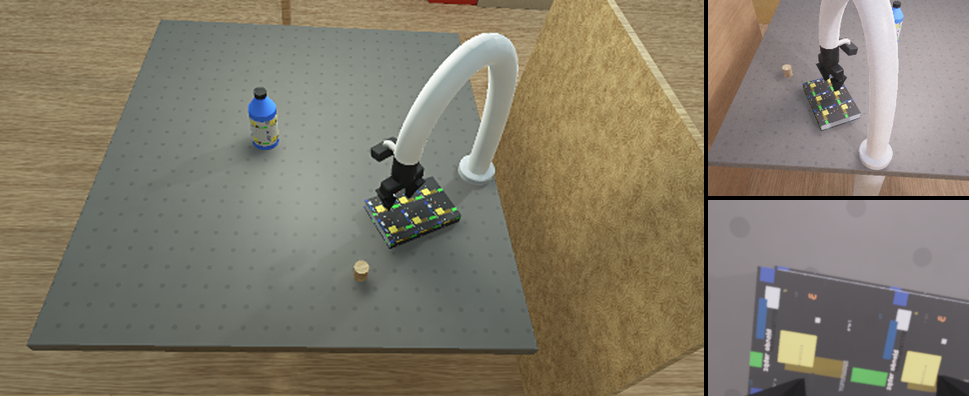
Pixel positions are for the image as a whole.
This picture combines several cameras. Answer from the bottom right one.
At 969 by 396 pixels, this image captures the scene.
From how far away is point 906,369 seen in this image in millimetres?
131

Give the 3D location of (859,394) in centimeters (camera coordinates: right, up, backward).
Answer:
(1.1, -5.0, -13.5)

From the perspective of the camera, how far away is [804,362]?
135 mm

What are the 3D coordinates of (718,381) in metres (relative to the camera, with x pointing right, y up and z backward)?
(-0.071, -0.051, -0.169)

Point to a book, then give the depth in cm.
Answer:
[895,368], 13.2 cm

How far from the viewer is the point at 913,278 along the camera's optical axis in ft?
0.50

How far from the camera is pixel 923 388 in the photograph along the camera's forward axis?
0.13m

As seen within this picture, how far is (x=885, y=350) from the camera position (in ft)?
0.43

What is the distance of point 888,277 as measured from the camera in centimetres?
15.2

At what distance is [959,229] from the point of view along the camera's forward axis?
14.6 cm

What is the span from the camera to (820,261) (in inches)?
6.09
